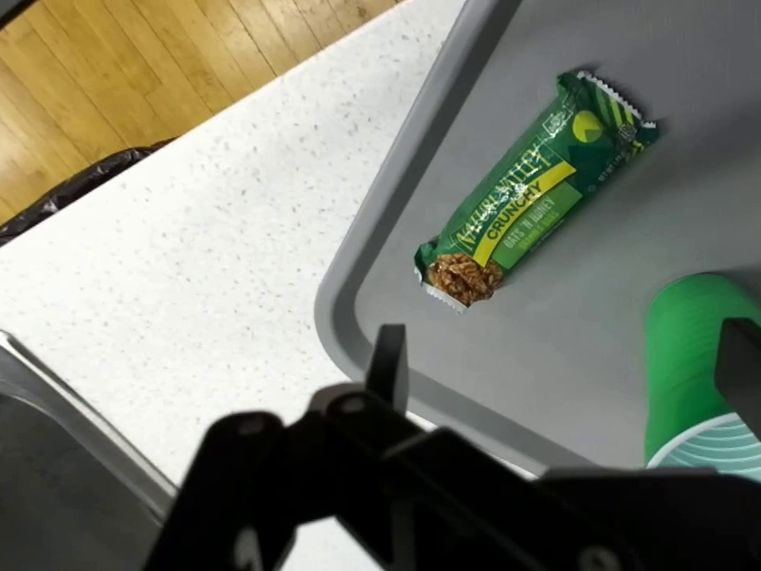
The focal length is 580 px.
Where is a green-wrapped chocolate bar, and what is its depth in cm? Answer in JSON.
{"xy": [587, 136], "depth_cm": 25.4}
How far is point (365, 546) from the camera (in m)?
0.111
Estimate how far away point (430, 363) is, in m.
0.369
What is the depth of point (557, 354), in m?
0.350
